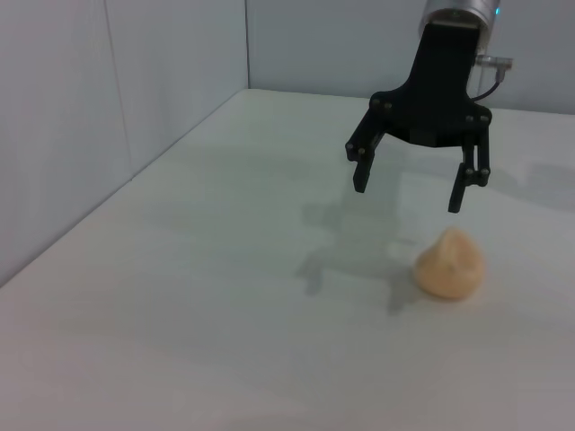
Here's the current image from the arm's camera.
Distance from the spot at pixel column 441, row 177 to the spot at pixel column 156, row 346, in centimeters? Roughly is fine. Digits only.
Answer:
41
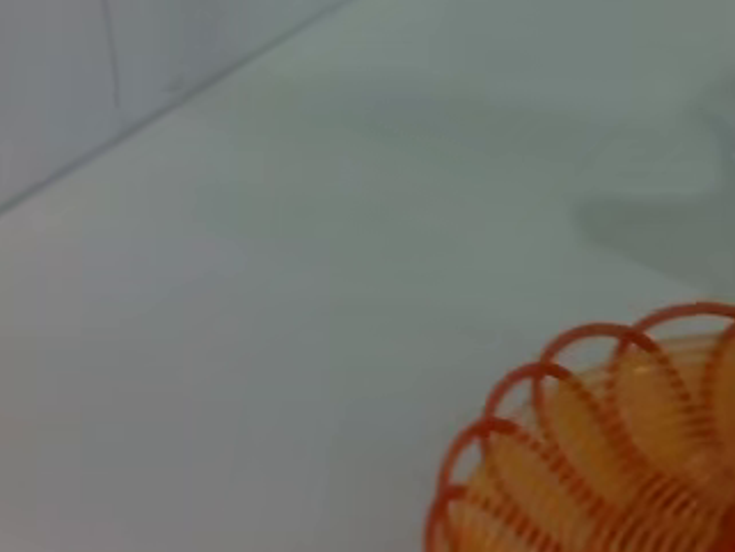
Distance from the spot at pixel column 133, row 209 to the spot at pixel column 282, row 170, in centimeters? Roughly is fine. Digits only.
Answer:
7
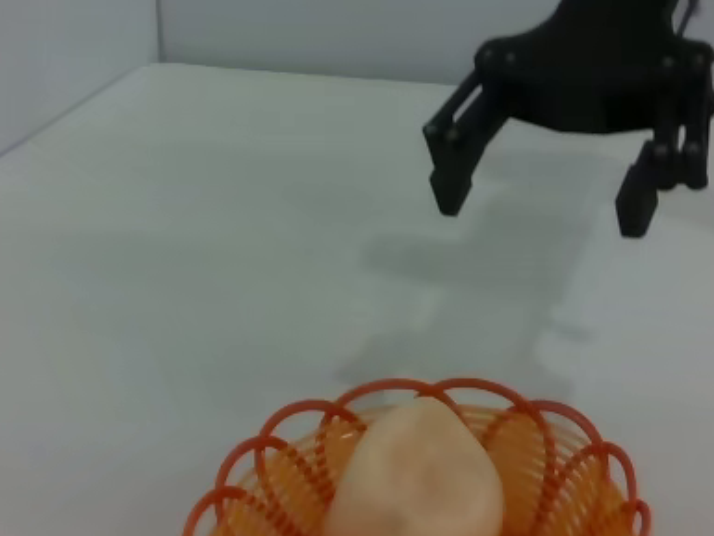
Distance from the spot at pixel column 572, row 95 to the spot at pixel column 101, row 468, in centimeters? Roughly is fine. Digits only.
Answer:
23
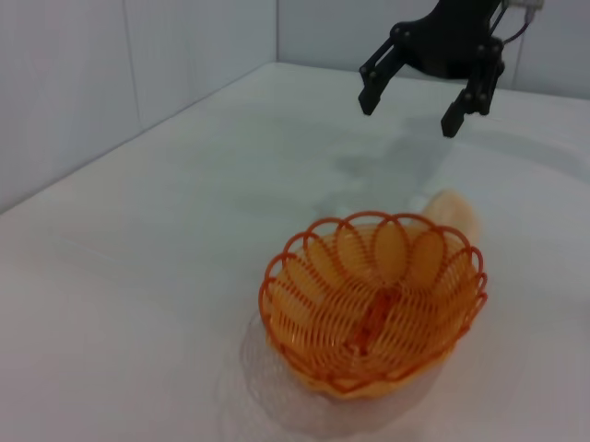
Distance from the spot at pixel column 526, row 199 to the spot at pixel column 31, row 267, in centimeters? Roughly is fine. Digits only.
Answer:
45
